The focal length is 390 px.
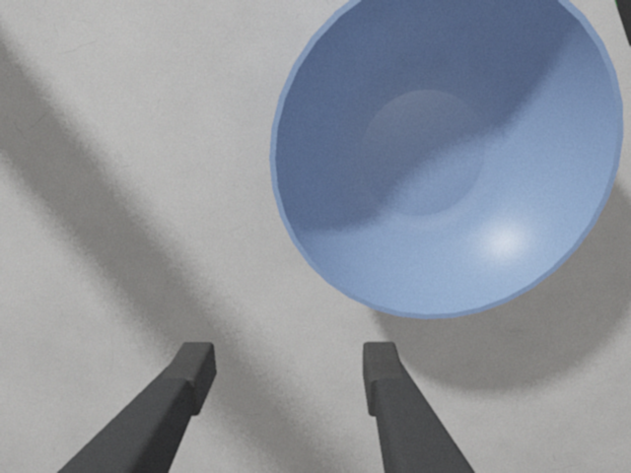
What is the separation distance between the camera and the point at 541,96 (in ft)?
0.68

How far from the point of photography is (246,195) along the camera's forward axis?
0.25 m

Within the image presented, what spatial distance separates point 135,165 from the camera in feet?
0.80

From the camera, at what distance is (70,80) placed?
22.9 centimetres

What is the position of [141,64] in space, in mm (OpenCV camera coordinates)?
(-101, -100, 226)

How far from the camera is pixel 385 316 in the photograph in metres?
0.27

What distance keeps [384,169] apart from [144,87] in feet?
0.49

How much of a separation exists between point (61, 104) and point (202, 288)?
0.14m

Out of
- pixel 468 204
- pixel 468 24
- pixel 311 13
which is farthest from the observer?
pixel 468 204

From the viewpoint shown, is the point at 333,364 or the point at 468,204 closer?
the point at 468,204

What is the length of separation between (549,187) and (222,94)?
195 millimetres

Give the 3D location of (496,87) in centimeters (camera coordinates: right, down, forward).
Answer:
(10.1, -8.4, 21.7)

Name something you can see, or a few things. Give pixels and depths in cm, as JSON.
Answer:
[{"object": "bowl", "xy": [446, 149], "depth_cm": 23.2}]

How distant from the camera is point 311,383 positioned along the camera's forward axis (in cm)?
28.5

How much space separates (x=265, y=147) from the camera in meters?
0.24

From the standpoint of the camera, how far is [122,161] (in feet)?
0.79

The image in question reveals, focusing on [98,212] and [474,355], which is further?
[474,355]

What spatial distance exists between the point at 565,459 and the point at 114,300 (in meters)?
0.36
